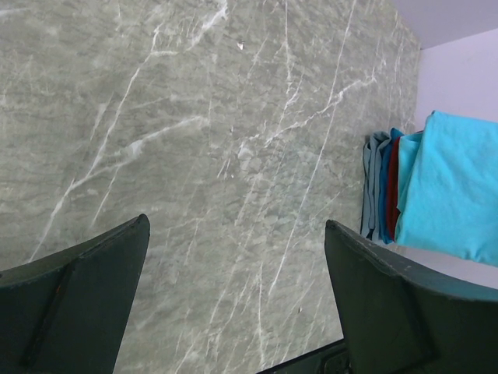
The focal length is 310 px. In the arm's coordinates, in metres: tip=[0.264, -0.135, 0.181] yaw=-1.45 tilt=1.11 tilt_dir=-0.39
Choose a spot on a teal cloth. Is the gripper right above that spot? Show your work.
Teal cloth: at (448, 202)
Where the gripper would land: (108, 210)
Offset right in the image ≈ 0.444 m
Offset up in the image ≈ 0.009 m
Image right, in the arm's axes = (cos(yaw), sin(yaw)) = (cos(-1.45), sin(-1.45)) = (0.121, -0.993)
Image up, in the arm's axes = (-sin(yaw), cos(yaw)) = (0.993, 0.121)
Move = offset right * image right + offset up * image up = 0.444 * (0.121, -0.993) + 0.009 * (0.993, 0.121) = (0.063, -0.440) m
New position = tip + move = (0.264, -0.135) + (0.063, -0.440) = (0.327, -0.575) m
Distance to move = sqrt(0.063^2 + (-0.440)^2) = 0.444 m
Lined up (within 0.02 m)? 0.444 >= 0.02, so no
